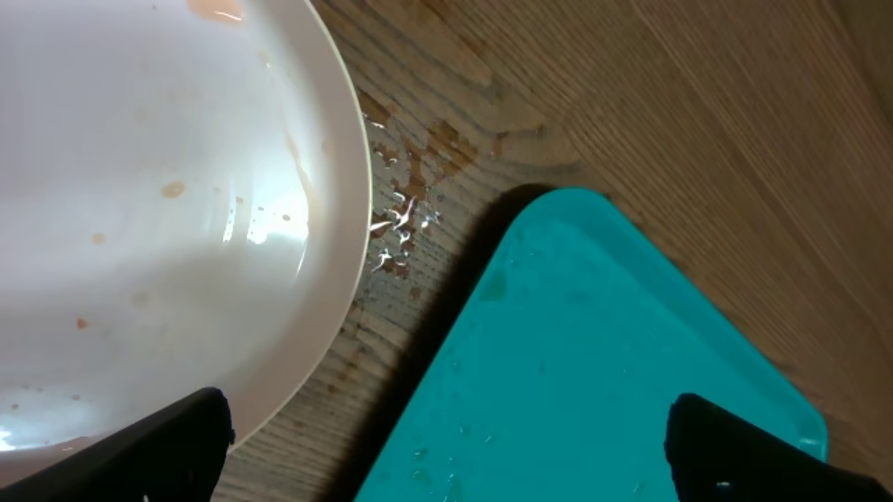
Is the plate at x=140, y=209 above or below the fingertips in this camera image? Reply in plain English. The plate at x=140, y=209 appears above the fingertips in the camera image.
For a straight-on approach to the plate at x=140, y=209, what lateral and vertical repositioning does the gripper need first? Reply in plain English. Move the gripper 10.0cm to the left and 2.0cm up.
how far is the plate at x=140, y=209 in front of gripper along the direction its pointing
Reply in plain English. 6.6cm more.
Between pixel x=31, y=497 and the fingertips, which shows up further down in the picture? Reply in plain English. In the picture, pixel x=31, y=497 appears further down.
